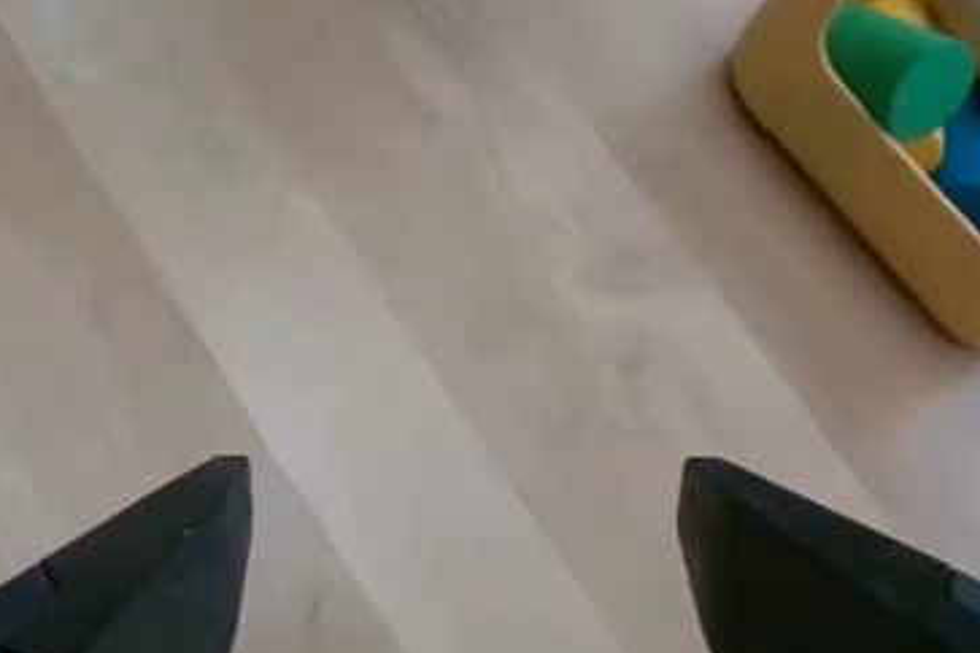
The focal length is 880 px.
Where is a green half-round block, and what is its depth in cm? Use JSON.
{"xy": [903, 66], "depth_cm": 24.1}
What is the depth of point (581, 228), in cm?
25.5
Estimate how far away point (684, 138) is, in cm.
28.0
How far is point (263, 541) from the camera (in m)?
0.19
